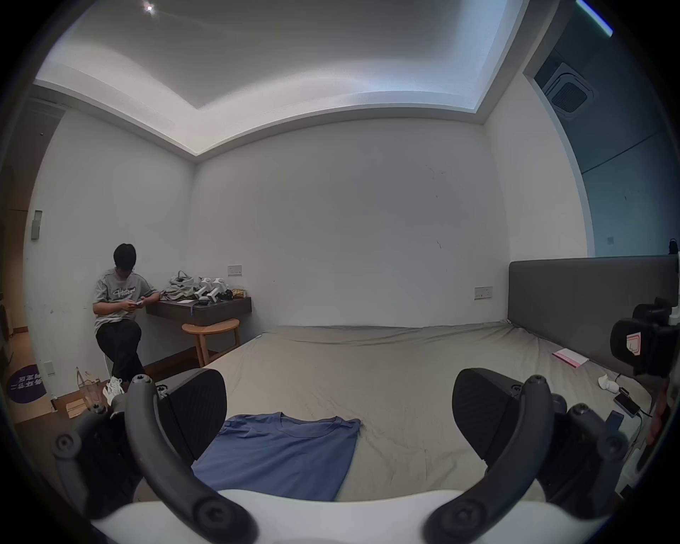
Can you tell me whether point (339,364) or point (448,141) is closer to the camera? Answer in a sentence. For point (339,364) versus point (448,141), closer to the camera is point (339,364).
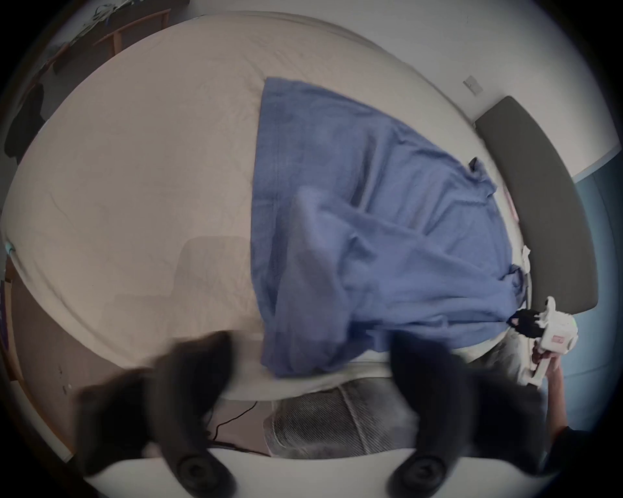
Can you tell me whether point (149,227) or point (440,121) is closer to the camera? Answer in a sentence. For point (149,227) versus point (440,121), closer to the camera is point (149,227).
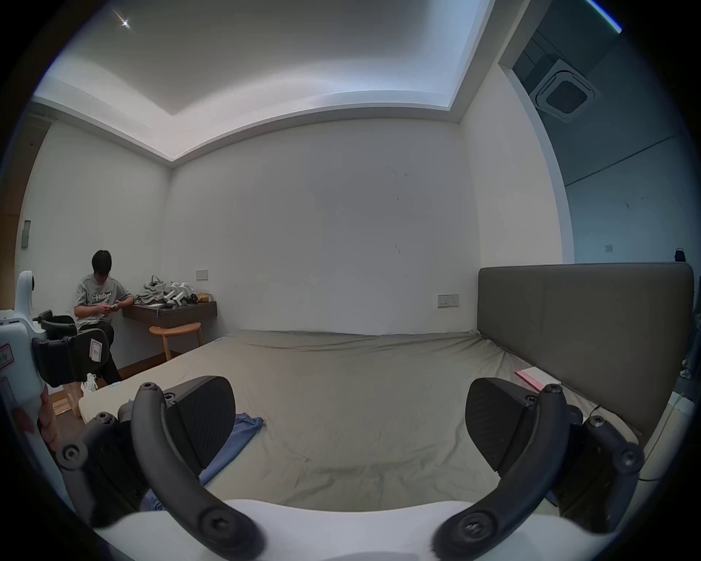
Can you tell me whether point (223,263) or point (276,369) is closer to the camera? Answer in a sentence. For point (223,263) versus point (276,369), closer to the camera is point (276,369).
